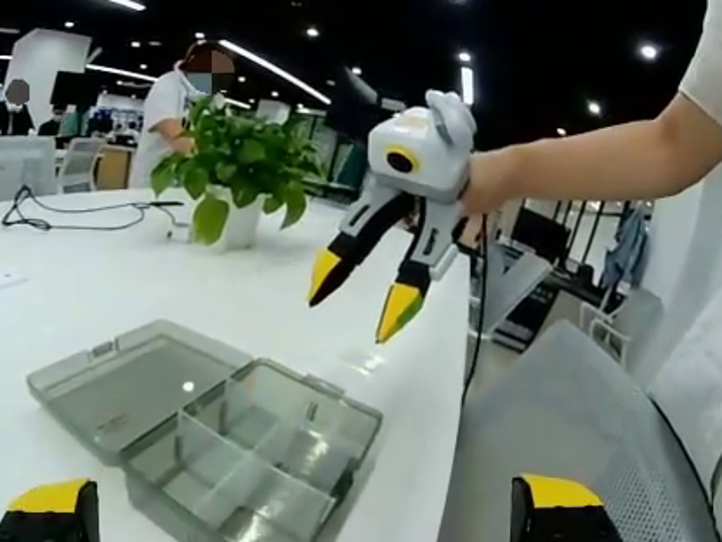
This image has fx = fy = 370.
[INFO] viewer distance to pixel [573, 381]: 284 mm
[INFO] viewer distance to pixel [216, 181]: 631 mm
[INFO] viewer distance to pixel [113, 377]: 226 mm
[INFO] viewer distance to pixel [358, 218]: 318 mm
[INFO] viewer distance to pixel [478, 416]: 370 mm
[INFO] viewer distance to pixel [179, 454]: 198 mm
